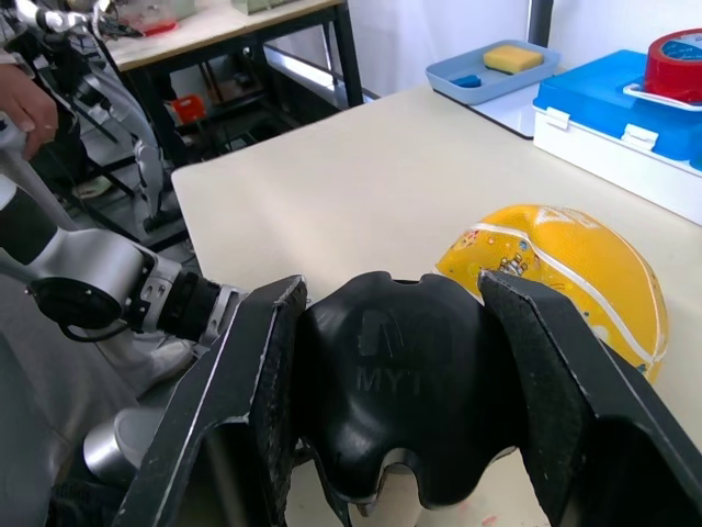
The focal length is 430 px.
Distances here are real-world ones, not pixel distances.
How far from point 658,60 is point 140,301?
0.633 m

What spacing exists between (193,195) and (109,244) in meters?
0.395

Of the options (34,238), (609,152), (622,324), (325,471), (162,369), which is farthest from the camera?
(162,369)

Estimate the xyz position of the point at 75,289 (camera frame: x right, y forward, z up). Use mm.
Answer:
(-217, 331, -23)

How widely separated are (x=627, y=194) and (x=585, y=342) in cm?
58.4

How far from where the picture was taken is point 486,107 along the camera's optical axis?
776 millimetres

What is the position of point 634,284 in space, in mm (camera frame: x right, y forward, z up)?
(181, 275, -16)

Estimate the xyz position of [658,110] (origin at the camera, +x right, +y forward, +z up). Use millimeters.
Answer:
(369, 515, 180)

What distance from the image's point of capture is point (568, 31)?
93.2cm

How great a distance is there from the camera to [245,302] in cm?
8.0

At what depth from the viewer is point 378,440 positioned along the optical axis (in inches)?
2.71

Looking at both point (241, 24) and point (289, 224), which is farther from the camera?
point (241, 24)

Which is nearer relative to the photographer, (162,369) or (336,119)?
(336,119)

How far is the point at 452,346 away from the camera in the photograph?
0.249ft

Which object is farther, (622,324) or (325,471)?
(622,324)

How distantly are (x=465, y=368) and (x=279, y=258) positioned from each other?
0.511 meters

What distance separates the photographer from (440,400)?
71 millimetres

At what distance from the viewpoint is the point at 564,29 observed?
939 mm

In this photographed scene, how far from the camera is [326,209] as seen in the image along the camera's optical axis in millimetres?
636

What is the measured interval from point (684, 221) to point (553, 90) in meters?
0.238

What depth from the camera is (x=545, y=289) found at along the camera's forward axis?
0.260 ft

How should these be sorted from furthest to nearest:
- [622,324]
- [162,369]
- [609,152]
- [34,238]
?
[162,369], [609,152], [34,238], [622,324]

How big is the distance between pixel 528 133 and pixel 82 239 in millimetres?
633
